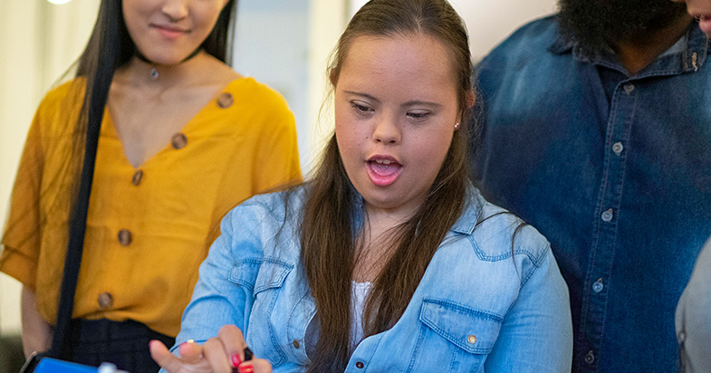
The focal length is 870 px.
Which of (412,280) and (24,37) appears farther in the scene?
(24,37)

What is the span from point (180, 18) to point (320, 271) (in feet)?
2.06

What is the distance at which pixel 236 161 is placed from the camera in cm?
167

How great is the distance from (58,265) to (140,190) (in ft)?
0.73

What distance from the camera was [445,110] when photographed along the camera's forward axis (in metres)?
1.35

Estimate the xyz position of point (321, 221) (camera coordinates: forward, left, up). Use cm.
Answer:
(140, 5, -6)

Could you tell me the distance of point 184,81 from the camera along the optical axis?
1762mm

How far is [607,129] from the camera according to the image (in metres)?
1.61

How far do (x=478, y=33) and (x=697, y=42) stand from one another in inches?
172

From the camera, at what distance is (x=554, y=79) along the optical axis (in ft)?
5.57

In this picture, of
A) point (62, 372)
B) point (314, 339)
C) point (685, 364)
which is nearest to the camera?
point (62, 372)

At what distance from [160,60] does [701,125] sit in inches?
39.9

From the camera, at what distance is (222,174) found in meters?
1.66

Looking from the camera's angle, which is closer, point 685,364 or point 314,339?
point 685,364

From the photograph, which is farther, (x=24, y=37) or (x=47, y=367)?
(x=24, y=37)

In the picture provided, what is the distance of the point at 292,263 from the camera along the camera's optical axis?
136cm

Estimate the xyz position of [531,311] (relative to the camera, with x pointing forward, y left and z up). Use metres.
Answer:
(1.30, -0.26, -0.19)

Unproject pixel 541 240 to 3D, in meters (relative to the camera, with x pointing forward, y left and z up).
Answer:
(1.35, -0.29, -0.08)

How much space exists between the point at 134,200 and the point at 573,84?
2.85ft

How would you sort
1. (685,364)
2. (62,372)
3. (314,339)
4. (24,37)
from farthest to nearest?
1. (24,37)
2. (314,339)
3. (685,364)
4. (62,372)

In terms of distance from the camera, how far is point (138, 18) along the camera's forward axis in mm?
1692

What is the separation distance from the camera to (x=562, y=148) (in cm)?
164

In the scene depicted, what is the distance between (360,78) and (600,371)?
701 millimetres
